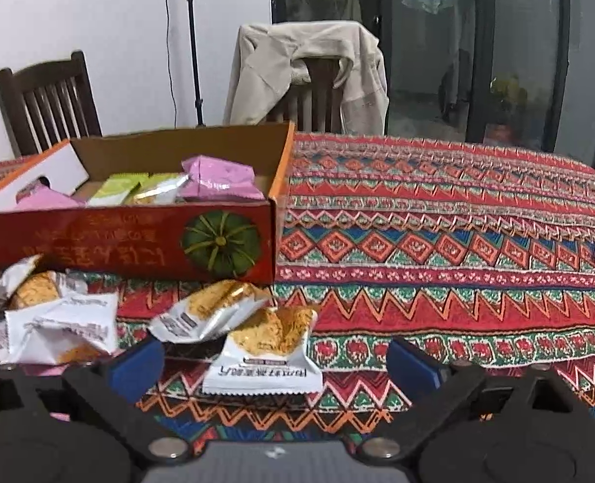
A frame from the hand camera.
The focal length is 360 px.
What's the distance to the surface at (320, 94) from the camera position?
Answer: 47.1in.
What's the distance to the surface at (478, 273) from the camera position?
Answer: 11.1in.
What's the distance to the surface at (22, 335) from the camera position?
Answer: 6.8in.
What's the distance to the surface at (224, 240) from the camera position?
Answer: 9.9in.
